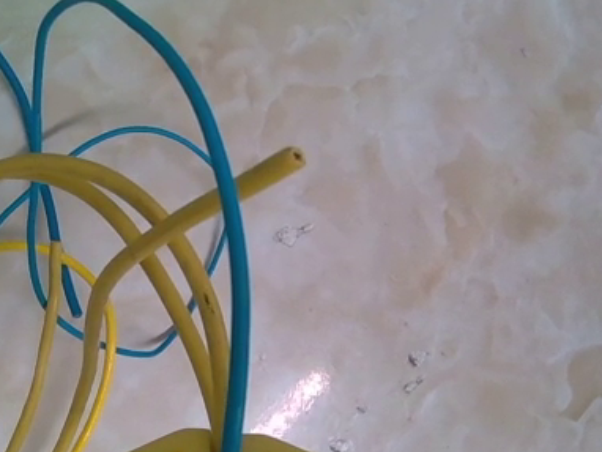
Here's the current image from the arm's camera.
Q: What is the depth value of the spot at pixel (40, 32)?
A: 186 millimetres.
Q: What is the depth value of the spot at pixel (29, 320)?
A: 175 millimetres.
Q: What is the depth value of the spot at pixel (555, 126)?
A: 302 millimetres.
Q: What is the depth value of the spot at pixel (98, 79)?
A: 194 millimetres.
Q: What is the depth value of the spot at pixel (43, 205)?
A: 180 millimetres.
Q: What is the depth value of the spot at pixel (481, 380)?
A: 261 millimetres.
